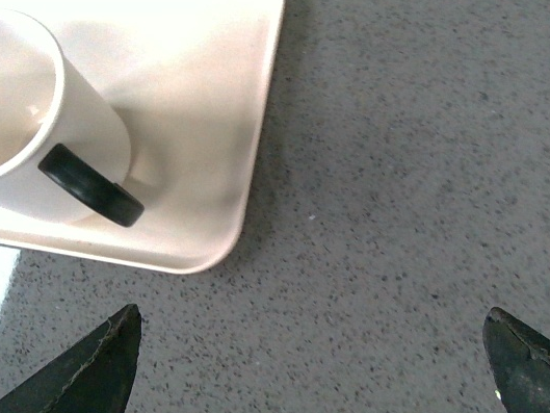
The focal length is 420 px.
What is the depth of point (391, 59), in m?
0.272
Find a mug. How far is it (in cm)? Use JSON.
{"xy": [40, 147], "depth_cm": 18.1}
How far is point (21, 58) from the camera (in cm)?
21.7
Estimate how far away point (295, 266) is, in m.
0.244
